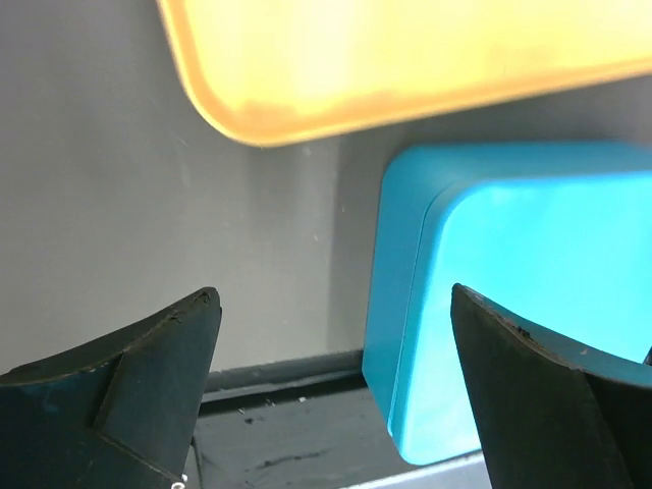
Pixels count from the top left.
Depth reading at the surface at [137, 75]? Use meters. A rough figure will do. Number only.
0.17
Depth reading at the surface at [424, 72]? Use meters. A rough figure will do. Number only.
0.20
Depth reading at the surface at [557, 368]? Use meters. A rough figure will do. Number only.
0.08
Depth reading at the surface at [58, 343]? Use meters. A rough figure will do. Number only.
0.22
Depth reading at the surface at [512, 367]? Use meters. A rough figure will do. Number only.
0.10
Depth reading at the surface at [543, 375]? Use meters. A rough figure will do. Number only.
0.08
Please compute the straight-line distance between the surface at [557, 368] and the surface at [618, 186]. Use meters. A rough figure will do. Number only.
0.15
